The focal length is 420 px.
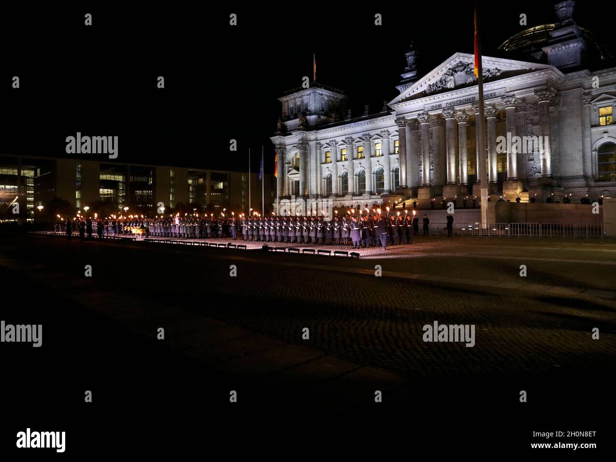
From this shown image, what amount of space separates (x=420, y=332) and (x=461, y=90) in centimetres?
5102

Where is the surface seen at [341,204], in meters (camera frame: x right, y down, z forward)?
(5.91, -4.60, 73.27)

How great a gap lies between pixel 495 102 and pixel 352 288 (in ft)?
154

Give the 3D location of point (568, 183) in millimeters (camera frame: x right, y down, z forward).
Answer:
(28741, -5197, 46399)

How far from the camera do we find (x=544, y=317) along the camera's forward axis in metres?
7.85

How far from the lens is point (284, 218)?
111ft

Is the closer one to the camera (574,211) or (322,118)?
(574,211)

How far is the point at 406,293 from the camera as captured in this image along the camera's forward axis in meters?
10.5

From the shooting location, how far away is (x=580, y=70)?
151 feet

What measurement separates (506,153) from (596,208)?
20.9m

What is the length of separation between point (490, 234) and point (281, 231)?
1570 centimetres

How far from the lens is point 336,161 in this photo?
76.0m

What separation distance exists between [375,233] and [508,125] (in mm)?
32656

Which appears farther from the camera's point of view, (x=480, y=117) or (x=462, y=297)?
(x=480, y=117)

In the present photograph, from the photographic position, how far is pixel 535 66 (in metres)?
45.3

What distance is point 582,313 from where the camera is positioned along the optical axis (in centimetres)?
815

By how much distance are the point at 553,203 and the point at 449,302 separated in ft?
117

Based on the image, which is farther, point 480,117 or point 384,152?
point 384,152

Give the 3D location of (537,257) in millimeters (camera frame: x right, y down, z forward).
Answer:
(9719, 1139, 17836)

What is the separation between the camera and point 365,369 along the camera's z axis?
514 cm

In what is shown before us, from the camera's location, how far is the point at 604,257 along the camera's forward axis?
17268 mm
